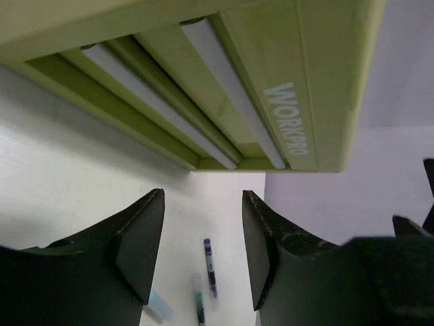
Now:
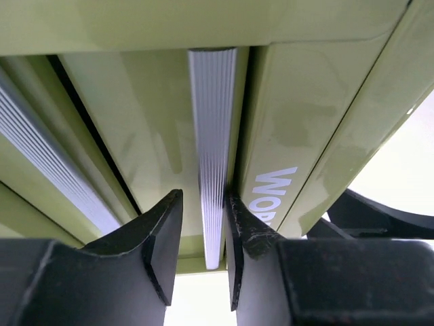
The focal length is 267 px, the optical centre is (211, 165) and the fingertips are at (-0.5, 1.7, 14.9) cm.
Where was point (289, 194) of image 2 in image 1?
[302, 104]
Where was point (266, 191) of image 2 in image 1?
[280, 101]
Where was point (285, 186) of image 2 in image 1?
[293, 97]
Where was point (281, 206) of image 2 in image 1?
[301, 113]
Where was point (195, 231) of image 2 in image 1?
[249, 140]
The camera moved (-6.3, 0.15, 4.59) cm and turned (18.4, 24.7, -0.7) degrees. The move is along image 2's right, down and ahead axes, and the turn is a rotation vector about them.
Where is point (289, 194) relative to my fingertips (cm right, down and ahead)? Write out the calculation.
In image 1: (302, 104)
Lens distortion: small
Corrected for the turn = (302, 104) rotated by (-18.4, -24.7, 0.7) degrees = (182, 193)
Disparity in x = 182 − 289 = -107 px
Pixels from centre = 182 − 211 = -29 px
Depth = (focal length × move right − pixels from centre × move ahead) ÷ disparity = (267 × (-6.3) − (-29) × 4.59) ÷ (-107) = (-1682.1 − (-133.11)) ÷ (-107) = -1548.99 ÷ (-107) = 14.5 cm
Right of the camera = (x − centre x) × depth ÷ focal length = (289 − 211) × 14.5 ÷ 267 = 4.2 cm
Down from the camera = (y − centre y) × depth ÷ focal length = (194 − 165) × 14.5 ÷ 267 = 1.6 cm
From the fingertips = (right, down, depth) − fingertips = (4.2, 1.6, 14.5) − (-0.5, 1.7, 14.9) = (4.7, -0.1, -0.4) cm
Between the fingers? maybe
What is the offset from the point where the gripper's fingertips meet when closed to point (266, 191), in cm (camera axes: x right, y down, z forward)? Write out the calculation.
In image 1: (280, 101)
Lens distortion: small
Corrected for the turn = (280, 101) rotated by (-18.4, -24.7, 0.7) degrees = (162, 190)
Disparity in x = 162 − 266 = -104 px
Pixels from centre = 162 − 211 = -49 px
Depth = (focal length × move right − pixels from centre × move ahead) ÷ disparity = (267 × (-6.3) − (-49) × 4.59) ÷ (-104) = (-1682.1 − (-224.91)) ÷ (-104) = -1457.19 ÷ (-104) = 14.0 cm
Right of the camera = (x − centre x) × depth ÷ focal length = (266 − 211) × 14.0 ÷ 267 = 2.9 cm
Down from the camera = (y − centre y) × depth ÷ focal length = (191 − 165) × 14.0 ÷ 267 = 1.4 cm
From the fingertips = (right, down, depth) − fingertips = (2.9, 1.4, 14.0) − (-0.5, 1.7, 14.9) = (3.4, -0.3, -0.9) cm
Between the fingers? maybe
